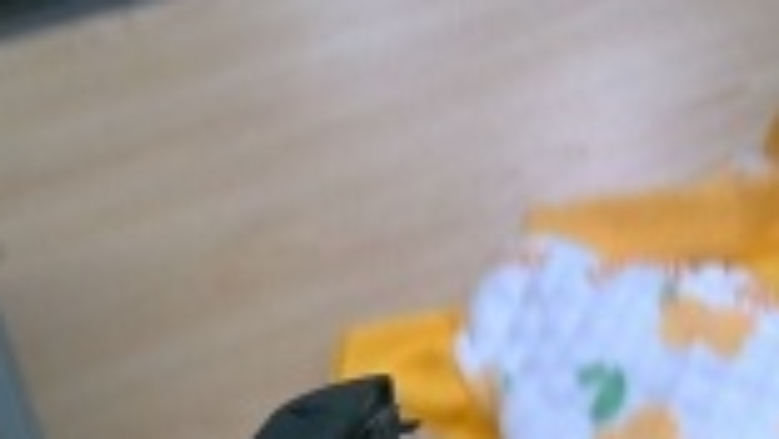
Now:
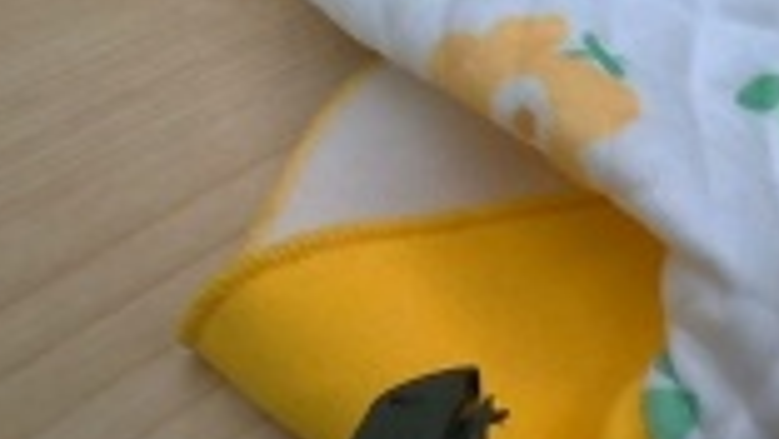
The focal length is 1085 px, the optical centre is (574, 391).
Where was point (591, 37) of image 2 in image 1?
out of view
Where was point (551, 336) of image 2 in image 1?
out of view
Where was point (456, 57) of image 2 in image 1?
out of view
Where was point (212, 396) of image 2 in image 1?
out of view
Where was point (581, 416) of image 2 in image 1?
out of view
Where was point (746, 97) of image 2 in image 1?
out of view
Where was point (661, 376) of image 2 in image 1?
out of view
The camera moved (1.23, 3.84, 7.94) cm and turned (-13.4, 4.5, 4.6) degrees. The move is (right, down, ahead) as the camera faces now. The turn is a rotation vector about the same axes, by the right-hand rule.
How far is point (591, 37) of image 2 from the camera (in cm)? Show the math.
In image 1: out of view, so can't triangulate
Depth ≈ 12.1 cm
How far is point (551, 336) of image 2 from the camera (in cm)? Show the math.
In image 1: out of view, so can't triangulate
Depth ≈ 12.0 cm
